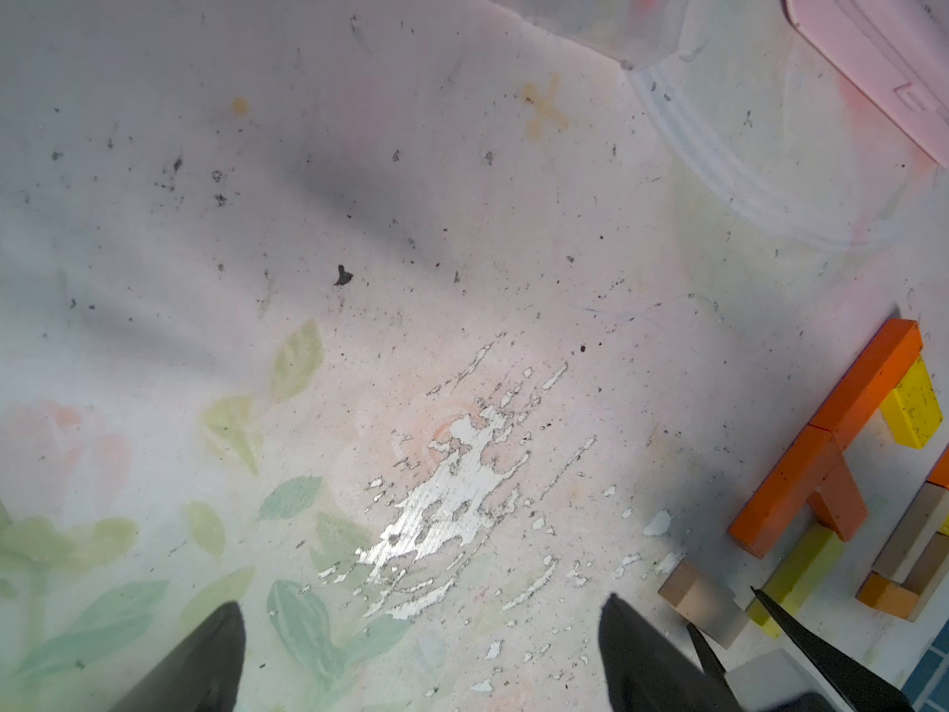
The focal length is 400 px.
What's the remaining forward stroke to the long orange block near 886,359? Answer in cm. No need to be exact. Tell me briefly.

Still 18 cm.

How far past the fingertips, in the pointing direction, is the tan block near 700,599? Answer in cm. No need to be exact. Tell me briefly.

11 cm.

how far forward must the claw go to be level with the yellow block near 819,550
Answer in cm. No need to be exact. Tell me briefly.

Roughly 16 cm.

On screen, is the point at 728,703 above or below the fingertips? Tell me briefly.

The point at 728,703 appears below the fingertips in the photo.

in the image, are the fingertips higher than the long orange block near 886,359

No.

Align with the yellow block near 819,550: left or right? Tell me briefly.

Right!

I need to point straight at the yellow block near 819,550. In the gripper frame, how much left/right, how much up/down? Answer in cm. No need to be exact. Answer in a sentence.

Shift 31 cm to the right and 16 cm down.

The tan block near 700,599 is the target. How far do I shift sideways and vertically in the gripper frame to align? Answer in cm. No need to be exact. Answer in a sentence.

The sideways and vertical offset from the gripper's axis to the tan block near 700,599 is 19 cm to the right and 15 cm down.

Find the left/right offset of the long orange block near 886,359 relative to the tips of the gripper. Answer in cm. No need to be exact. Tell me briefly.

Should be 31 cm to the right.

